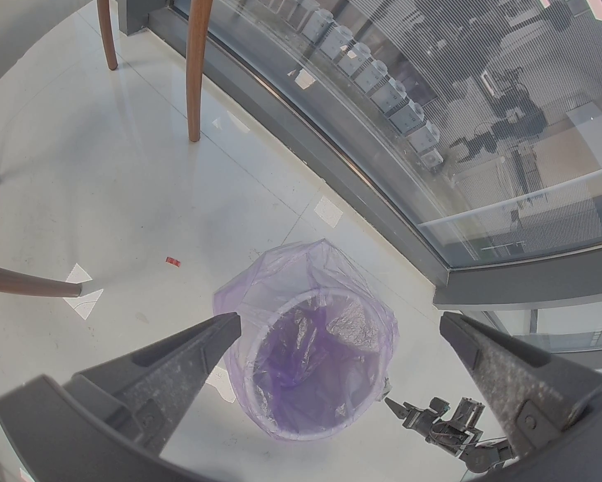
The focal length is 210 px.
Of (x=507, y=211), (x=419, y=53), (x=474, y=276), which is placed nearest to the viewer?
(x=419, y=53)

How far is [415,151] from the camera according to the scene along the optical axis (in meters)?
0.452

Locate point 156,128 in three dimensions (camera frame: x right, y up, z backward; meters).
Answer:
(-0.345, 0.246, -0.414)

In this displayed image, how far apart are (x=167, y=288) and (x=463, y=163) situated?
0.714 meters

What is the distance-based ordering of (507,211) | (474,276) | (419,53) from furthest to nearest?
(474,276)
(507,211)
(419,53)

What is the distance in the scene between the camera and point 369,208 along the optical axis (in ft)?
1.947

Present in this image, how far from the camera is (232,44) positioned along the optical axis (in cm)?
43.2

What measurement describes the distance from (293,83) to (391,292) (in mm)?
695

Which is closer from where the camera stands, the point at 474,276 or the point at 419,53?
the point at 419,53

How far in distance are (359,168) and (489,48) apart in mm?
443

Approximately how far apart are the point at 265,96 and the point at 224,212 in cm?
31.8

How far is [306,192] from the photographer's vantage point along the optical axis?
22.32 inches

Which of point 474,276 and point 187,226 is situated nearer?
point 187,226

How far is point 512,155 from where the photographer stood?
0.308 meters

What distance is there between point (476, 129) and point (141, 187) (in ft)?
2.389

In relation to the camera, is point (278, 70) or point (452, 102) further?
point (278, 70)

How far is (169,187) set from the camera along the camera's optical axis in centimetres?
42.3

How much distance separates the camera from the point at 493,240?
0.522m

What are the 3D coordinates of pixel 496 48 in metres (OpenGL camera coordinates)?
(0.329, 0.325, -0.179)

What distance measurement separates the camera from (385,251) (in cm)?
67.1

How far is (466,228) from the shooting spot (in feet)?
1.815

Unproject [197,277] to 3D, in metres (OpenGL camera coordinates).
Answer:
(-0.215, -0.079, -0.434)

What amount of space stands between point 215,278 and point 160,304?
0.125 metres
